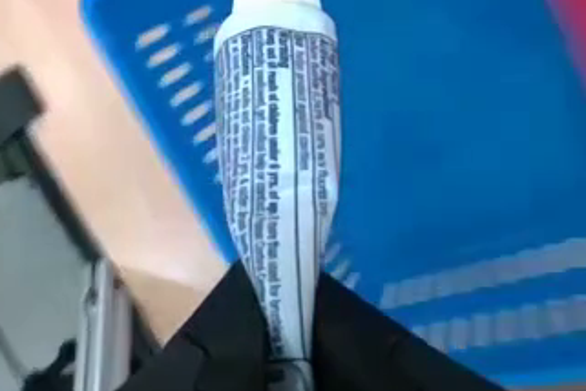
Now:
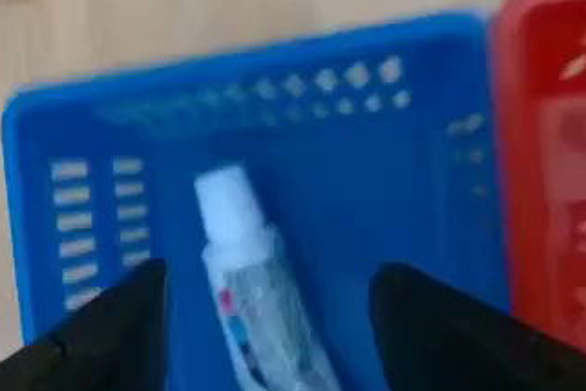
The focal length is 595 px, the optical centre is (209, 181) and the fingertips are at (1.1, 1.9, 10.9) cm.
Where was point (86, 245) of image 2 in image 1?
[189, 92]
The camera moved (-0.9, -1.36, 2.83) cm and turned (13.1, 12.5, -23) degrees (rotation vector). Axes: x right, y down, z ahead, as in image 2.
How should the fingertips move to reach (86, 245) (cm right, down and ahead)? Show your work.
In image 1: (189, 92)
Lens distortion: small
Without the rotation = (189, 92) rotated by (-13.1, -12.5, 23) degrees = (70, 198)
Shift in y = 198 − 245 = -47 px
Pixels from centre = 198 − 181 = 17 px
Depth = (focal length × move down − pixels from centre × move ahead) / shift = (595 × (-1.36) − 17 × 2.83) / (-47) = (-809.2 − 48.11) / (-47) = -857.31 / (-47) = 18.2 cm
Right of the camera = (x − centre x) × depth / focal length = (86 − 209) × 18.2 / 595 = -3.8 cm
Down from the camera = (y − centre y) × depth / focal length = (245 − 181) × 18.2 / 595 = 2.0 cm
From the fingertips = (right, down, depth) − fingertips = (-3.8, 2.0, 18.2) − (1.1, 1.9, 10.9) = (-4.9, 0.1, 7.3) cm
Between the fingers? no
